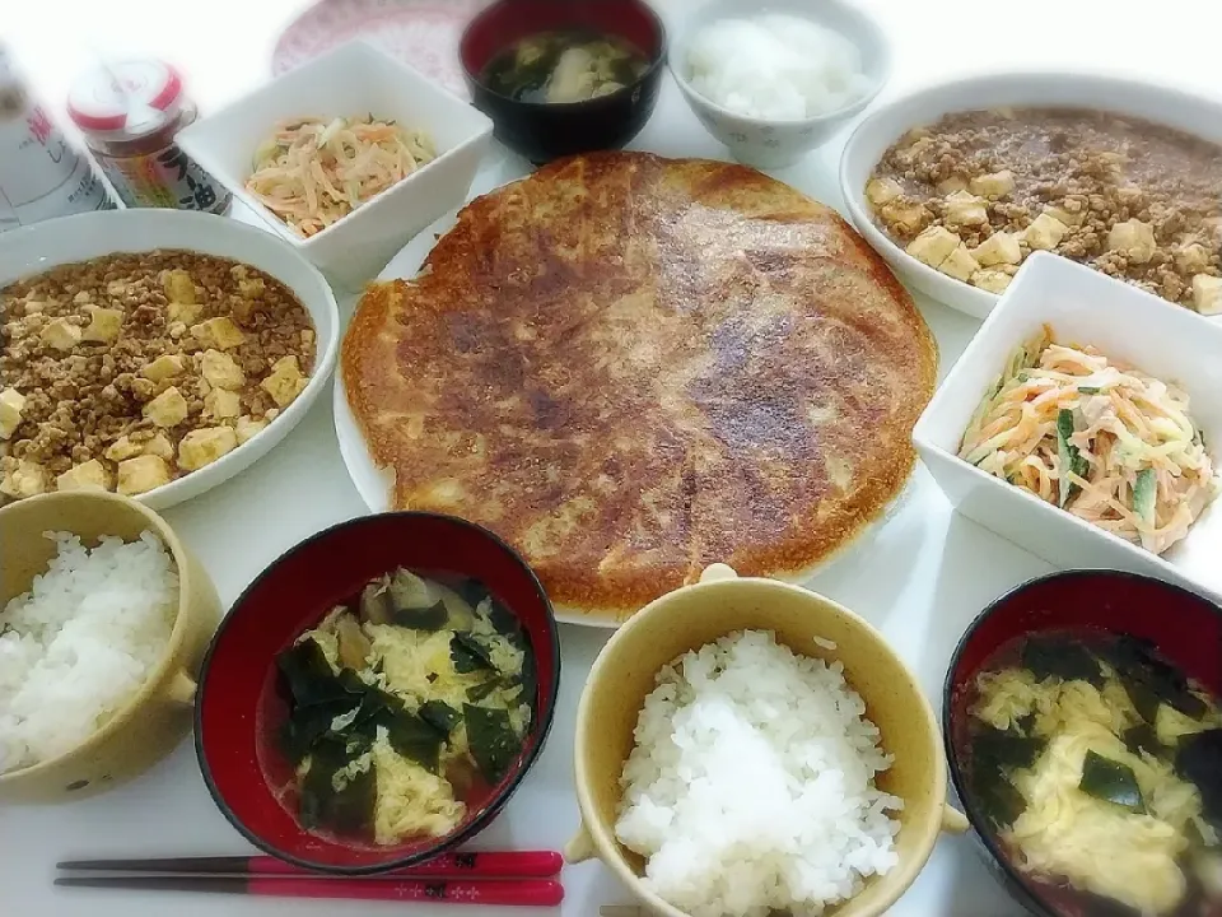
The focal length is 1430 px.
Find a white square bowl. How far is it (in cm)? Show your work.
Pixel: (351, 97)
Edge pixels: (181, 133), (479, 166)
Size in the image = √((479 - 181)² + (166 - 133)²) = 300 px
True size ≈ 15.4 cm
Depth = focal length × true size / size in the image = 1430 × 15.4 / 300 = 73.4 cm
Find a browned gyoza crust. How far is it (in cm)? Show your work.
Pixel: (647, 377)
Edge pixels: (341, 367), (932, 382)
Size in the image = √((932 - 341)² + (382 - 367)²) = 591 px
True size ≈ 27.8 cm
Depth = focal length × true size / size in the image = 1430 × 27.8 / 591 = 67.3 cm
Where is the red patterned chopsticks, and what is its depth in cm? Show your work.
Pixel: (391, 885)
Edge pixels: (55, 881), (559, 881)
Size in the image = 559 - 55 = 504 px
True size ≈ 19.8 cm
Depth = focal length × true size / size in the image = 1430 × 19.8 / 504 = 56.2 cm
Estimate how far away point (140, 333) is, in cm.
70.6
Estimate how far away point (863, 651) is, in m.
0.542
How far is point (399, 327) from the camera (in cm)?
69.5
